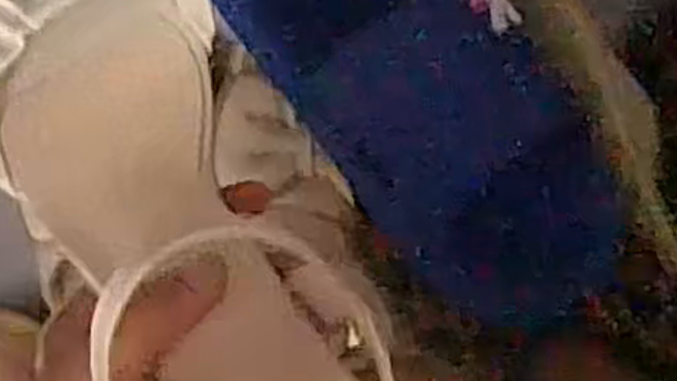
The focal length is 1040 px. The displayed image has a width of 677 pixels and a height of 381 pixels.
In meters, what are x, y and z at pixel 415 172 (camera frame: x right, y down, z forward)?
(0.040, -0.010, 0.538)

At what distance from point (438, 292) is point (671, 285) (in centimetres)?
12.3

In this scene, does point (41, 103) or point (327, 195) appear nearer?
point (41, 103)

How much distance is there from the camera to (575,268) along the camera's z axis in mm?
546

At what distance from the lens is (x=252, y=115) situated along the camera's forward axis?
514 millimetres

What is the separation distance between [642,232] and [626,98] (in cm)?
7.0

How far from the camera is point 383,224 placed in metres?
0.531

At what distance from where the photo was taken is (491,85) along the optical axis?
0.544m

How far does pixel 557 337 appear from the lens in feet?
1.779

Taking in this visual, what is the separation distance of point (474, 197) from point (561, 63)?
0.276 feet

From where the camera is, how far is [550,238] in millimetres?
545

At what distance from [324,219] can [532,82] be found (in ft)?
0.431

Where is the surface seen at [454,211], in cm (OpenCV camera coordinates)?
(6.0, 1.1, 53.8)

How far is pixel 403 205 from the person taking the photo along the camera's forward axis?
534 millimetres

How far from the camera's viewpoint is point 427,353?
52.7 centimetres

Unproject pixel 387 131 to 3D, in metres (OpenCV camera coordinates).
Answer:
(0.025, -0.031, 0.538)

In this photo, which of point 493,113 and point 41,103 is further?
point 493,113

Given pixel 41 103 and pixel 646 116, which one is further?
pixel 646 116

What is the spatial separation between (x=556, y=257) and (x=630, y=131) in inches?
3.02

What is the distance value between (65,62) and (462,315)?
0.808ft

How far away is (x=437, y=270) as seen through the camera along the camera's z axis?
535 millimetres
